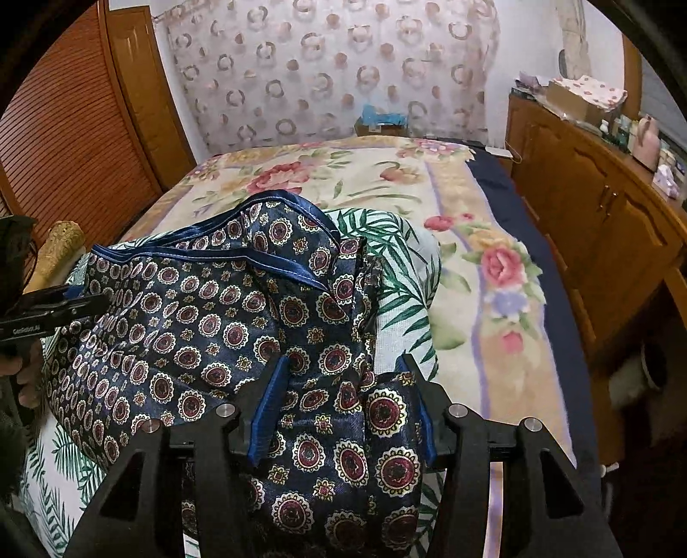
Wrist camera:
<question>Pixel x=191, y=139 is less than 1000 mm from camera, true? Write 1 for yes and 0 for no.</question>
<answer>0</answer>
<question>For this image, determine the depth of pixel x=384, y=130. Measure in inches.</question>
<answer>Around 54.3 in.</answer>
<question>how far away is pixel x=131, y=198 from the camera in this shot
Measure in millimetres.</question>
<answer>Around 901 mm.</answer>
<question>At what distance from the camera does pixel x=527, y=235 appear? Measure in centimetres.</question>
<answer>Around 61.5 cm.</answer>
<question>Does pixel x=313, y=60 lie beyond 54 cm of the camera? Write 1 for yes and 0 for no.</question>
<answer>1</answer>
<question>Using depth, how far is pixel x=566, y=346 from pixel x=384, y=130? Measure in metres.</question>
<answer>Around 1.453 m.</answer>
